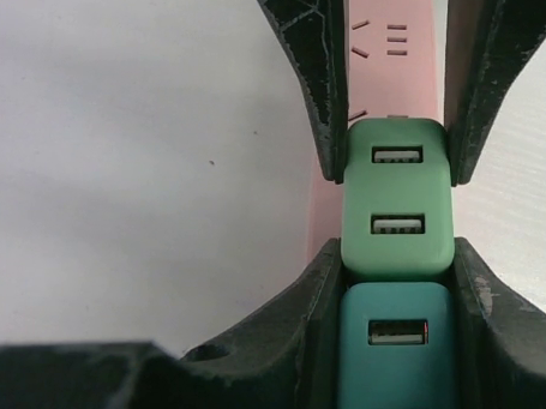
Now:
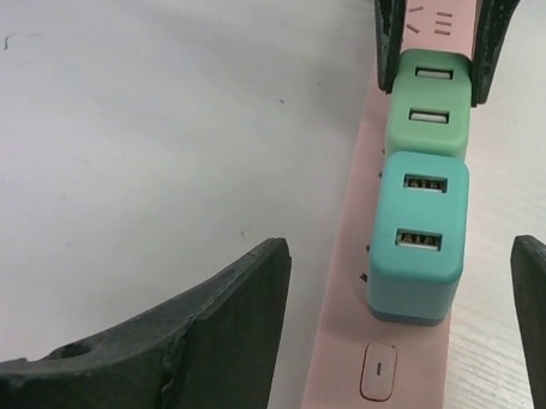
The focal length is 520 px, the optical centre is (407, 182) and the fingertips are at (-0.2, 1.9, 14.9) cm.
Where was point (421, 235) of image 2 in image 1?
out of view
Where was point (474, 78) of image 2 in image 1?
[453, 158]
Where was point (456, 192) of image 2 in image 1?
[441, 338]
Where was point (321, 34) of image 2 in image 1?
[251, 63]
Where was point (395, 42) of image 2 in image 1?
[338, 127]
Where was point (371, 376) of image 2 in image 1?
out of view
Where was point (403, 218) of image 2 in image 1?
[374, 395]
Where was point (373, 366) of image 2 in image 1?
out of view
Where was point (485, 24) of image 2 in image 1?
[470, 101]
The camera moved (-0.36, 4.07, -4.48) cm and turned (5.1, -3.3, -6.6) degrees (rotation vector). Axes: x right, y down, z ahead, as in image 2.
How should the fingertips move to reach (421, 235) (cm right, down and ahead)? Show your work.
Same point in image 1: out of view, so can't triangulate
Estimated depth ≈ 14.4 cm
Right of the camera = (x − centre x) × depth ÷ focal length = (421 − 407) × 14.4 ÷ 520 = 0.4 cm
Down from the camera = (y − centre y) × depth ÷ focal length = (235 − 182) × 14.4 ÷ 520 = 1.5 cm
From the fingertips = (right, down, depth) − fingertips = (0.4, 1.5, 14.4) − (-0.2, 1.9, 14.9) = (0.6, -0.4, -0.5) cm
Would the fingertips close on that exact spot? yes
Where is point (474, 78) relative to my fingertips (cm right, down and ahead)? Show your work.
Same point in image 1: (453, 158)
Lens distortion: small
Without the rotation = (453, 158) rotated by (-5.1, 3.3, 6.6) degrees = (483, 211)
Disparity in y = 211 − 78 = 133 px
Pixels from centre = 211 − 182 = 29 px
Depth = (focal length × move down − pixels from centre × move ahead) ÷ disparity = (520 × 4.07 − 29 × (-4.48)) ÷ 133 = (2116.4 − (-129.92)) ÷ 133 = 2246.32 ÷ 133 = 16.9 cm
Right of the camera = (x − centre x) × depth ÷ focal length = (474 − 407) × 16.9 ÷ 520 = 2.2 cm
Down from the camera = (y − centre y) × depth ÷ focal length = (78 − 182) × 16.9 ÷ 520 = -3.4 cm
From the fingertips = (right, down, depth) − fingertips = (2.2, -3.4, 16.9) − (-0.2, 1.9, 14.9) = (2.4, -5.3, 2.0) cm
Would the fingertips close on that exact spot? no
